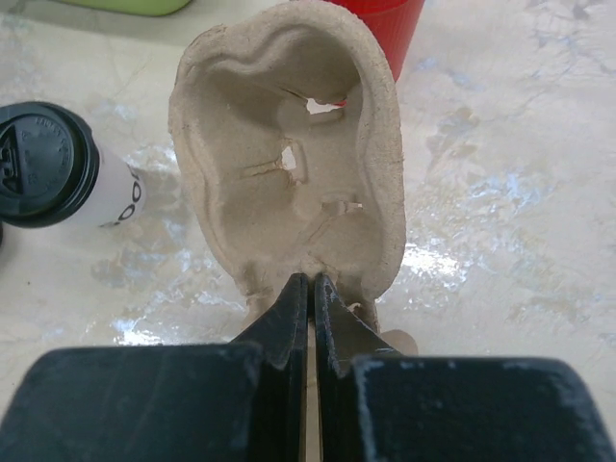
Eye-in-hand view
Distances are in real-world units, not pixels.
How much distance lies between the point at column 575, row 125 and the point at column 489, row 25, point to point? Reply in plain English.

The distance separating the point at column 575, row 125 and the point at column 489, row 25 is roughly 131 mm.

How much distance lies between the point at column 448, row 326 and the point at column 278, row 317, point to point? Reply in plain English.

The distance separating the point at column 448, row 326 and the point at column 278, row 317 is roughly 288 mm.

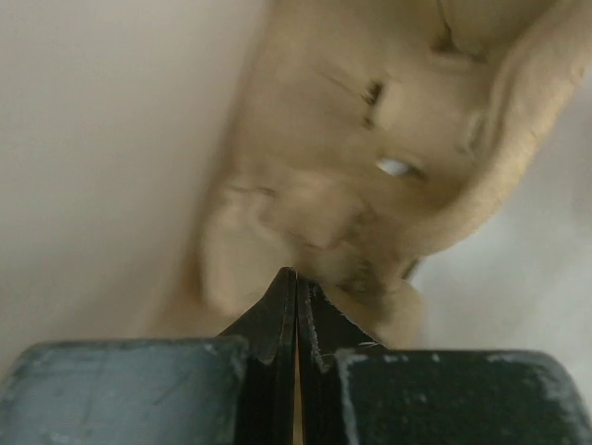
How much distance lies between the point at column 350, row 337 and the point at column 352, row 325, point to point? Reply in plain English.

The distance separating the point at column 350, row 337 and the point at column 352, row 325 is roughly 7 mm.

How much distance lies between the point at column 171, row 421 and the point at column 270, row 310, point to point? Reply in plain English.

The distance separating the point at column 171, row 421 and the point at column 270, row 310 is roughly 69 mm.

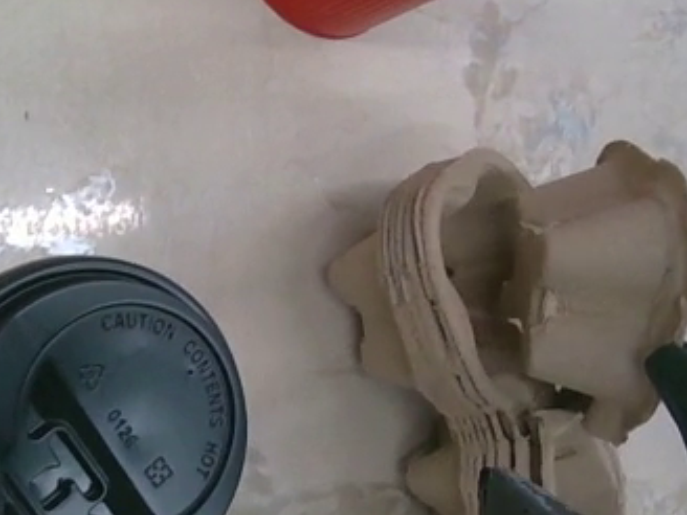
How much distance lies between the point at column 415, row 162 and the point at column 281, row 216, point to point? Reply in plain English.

The distance separating the point at column 415, row 162 and the point at column 281, row 216 is roughly 93 mm.

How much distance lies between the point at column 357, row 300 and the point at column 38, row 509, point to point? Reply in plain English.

The distance separating the point at column 357, row 300 and the point at column 38, row 509 is roughly 222 mm.

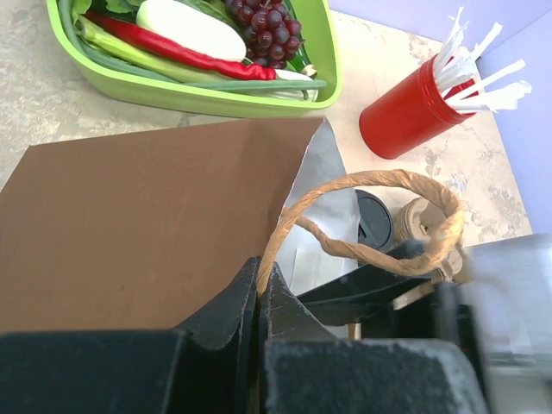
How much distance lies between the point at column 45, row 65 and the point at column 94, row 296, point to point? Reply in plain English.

The distance separating the point at column 45, row 65 and the point at column 94, row 296 is roughly 328 mm.

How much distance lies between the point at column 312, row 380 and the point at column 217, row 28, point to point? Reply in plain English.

The distance separating the point at column 312, row 380 and the point at column 217, row 28 is roughly 449 mm.

